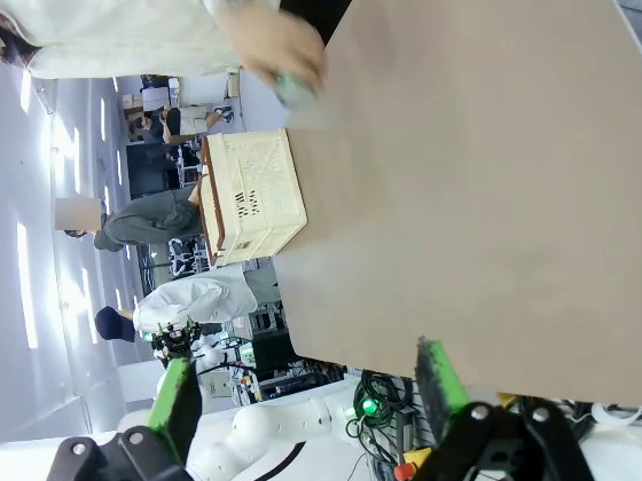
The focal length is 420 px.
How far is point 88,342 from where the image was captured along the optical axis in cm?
439.9

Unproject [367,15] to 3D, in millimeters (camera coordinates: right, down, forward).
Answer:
(72, -344, 559)

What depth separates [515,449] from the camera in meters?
0.090

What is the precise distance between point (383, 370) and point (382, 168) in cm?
35.2

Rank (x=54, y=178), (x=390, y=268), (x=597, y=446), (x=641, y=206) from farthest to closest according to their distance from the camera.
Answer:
(x=54, y=178), (x=390, y=268), (x=597, y=446), (x=641, y=206)

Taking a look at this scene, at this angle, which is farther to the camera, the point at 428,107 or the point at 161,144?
the point at 161,144

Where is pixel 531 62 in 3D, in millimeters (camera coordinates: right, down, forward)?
(195, -166, 321)

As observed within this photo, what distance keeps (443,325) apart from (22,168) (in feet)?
12.873

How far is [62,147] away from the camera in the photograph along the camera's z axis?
4.428 metres

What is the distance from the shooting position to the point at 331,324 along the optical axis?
913 mm

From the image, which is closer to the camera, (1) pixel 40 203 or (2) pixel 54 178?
(1) pixel 40 203

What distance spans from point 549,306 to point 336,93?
0.520 meters

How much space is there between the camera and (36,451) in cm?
147.8

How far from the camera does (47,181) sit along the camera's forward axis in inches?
150.58

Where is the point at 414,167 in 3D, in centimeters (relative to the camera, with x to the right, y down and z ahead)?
(12.5, -9.7, 53.1)

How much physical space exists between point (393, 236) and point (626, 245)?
1.225ft

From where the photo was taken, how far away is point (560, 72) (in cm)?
29.5

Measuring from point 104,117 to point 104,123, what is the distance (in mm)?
89

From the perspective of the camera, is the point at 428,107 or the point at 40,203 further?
the point at 40,203

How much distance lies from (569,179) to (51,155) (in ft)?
16.711

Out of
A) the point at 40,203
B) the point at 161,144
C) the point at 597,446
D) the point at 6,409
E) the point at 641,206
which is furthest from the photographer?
the point at 161,144

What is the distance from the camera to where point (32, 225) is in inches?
125.49

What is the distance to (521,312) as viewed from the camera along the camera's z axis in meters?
0.389
